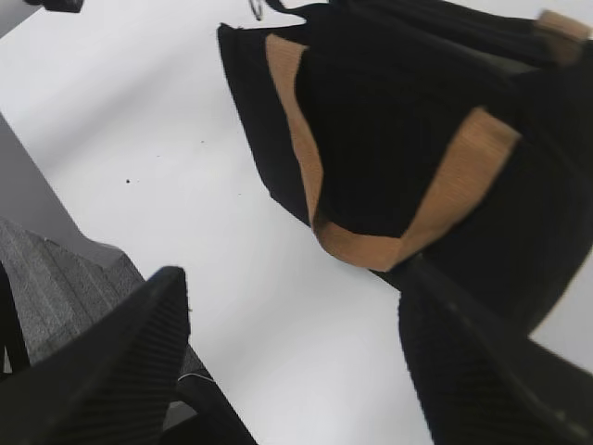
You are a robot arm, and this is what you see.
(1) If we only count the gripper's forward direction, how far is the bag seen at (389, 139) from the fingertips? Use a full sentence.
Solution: The forward distance from the fingertips along the tool axis to the bag seen at (389, 139) is 17.2 centimetres.
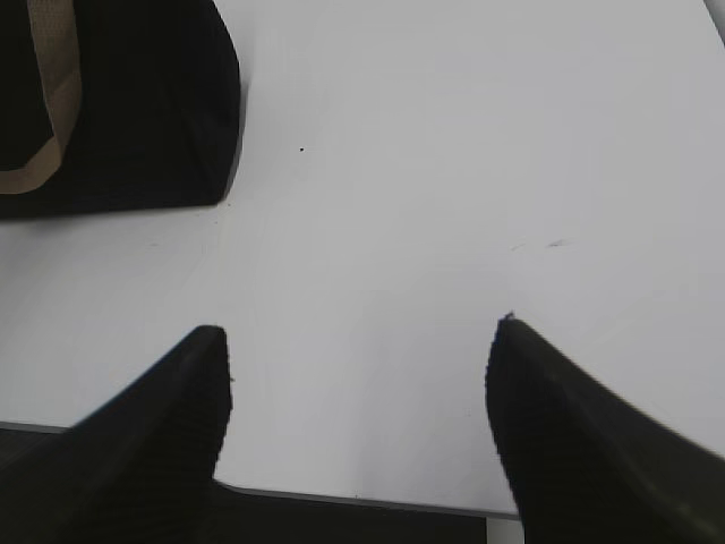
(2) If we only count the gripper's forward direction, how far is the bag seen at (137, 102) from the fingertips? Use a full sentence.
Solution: The forward distance from the fingertips along the tool axis to the bag seen at (137, 102) is 29.1 centimetres.
